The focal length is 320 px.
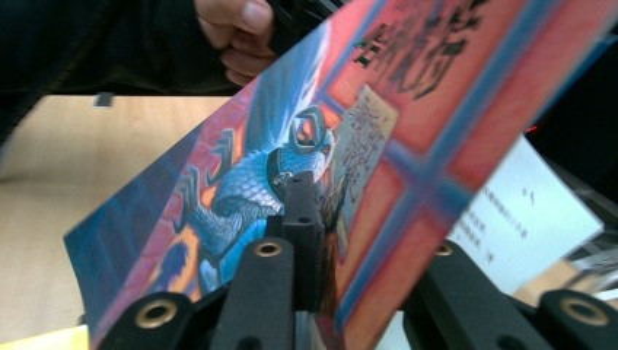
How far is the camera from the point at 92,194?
0.326m

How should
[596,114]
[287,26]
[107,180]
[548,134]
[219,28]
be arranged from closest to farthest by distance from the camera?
[287,26]
[219,28]
[107,180]
[596,114]
[548,134]

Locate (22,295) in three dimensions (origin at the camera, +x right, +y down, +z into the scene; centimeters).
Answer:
(-21.3, 8.9, 23.5)

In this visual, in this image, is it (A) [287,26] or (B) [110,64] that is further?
(B) [110,64]

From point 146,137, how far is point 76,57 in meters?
0.181

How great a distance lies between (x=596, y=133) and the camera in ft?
4.652

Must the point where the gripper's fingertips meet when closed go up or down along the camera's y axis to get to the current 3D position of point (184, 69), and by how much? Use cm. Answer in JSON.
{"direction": "up", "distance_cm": 9.2}

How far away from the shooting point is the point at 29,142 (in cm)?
36.8

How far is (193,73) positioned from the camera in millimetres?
258

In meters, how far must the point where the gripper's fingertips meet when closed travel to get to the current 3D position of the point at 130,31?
0.224

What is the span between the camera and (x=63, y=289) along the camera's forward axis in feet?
0.799

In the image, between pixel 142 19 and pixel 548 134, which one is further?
pixel 548 134

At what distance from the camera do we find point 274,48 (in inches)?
8.68

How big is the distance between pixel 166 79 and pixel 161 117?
220 mm

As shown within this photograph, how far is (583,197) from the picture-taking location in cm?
28.9

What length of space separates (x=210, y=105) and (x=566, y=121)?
6.197 feet

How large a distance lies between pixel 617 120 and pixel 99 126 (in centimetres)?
182.7

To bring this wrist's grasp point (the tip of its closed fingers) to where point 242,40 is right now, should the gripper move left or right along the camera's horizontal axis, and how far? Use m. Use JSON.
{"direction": "left", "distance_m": 0.055}

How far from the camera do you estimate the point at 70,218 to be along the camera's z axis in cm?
29.7

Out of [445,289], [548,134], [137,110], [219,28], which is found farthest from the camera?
[548,134]

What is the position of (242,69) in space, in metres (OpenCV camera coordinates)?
(-0.050, -0.080, 0.241)

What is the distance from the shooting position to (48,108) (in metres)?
0.430

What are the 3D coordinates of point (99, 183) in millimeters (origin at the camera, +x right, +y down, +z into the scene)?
(-225, 9, 340)

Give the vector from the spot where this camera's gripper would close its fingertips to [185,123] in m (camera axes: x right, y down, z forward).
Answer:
(-0.191, -0.083, 0.358)

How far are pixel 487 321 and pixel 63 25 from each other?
310mm

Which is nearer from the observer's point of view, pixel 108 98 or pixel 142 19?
pixel 142 19

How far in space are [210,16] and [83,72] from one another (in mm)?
141
